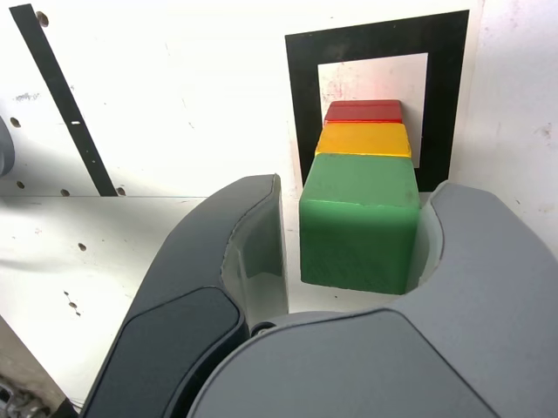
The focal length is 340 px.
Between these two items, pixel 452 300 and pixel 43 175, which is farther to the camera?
pixel 43 175

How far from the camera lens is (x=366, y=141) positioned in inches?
5.94

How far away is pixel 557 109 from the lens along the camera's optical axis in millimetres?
186

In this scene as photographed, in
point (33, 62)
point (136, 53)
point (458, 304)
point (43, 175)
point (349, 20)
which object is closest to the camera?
point (458, 304)

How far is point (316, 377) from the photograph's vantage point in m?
0.052

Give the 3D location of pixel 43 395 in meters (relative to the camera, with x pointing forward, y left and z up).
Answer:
(2.515, 1.738, -1.391)

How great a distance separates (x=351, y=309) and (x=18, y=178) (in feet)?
1.105

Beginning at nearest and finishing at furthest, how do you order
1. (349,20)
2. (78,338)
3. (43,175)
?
(349,20)
(43,175)
(78,338)

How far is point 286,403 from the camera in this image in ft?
0.164

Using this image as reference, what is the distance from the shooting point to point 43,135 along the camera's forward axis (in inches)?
11.27

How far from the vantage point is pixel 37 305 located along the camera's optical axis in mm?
447

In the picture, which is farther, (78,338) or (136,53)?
(78,338)

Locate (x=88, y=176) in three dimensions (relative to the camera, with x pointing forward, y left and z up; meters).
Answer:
(0.299, 0.166, 0.029)

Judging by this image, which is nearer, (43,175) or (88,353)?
(43,175)

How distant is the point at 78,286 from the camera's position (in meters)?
0.397

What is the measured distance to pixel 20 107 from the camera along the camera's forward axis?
0.276 meters

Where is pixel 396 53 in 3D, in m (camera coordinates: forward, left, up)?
(0.190, -0.067, 0.088)

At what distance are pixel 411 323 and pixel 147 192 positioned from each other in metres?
0.271

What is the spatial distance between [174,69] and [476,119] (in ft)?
0.630

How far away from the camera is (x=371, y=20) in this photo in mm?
185

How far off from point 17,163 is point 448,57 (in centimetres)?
35.9

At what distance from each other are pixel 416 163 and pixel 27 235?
396 mm

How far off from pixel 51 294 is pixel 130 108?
0.307m
